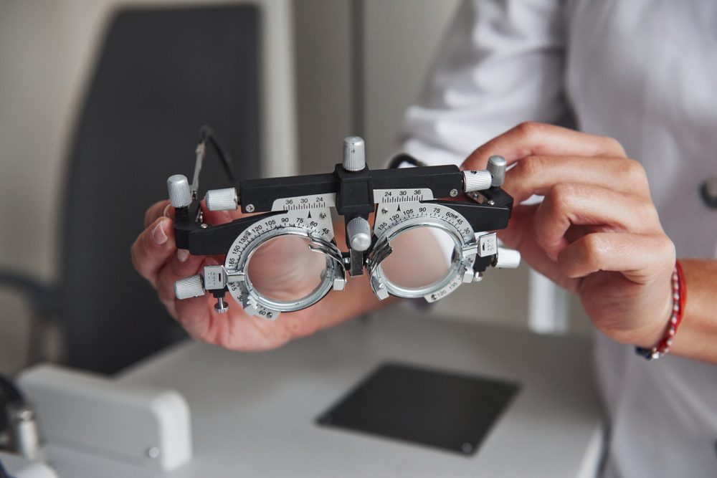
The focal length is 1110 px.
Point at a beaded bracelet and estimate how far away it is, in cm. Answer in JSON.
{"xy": [672, 317], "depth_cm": 53.6}
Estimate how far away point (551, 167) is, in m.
0.498
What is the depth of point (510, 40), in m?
0.671
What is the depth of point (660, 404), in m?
0.630
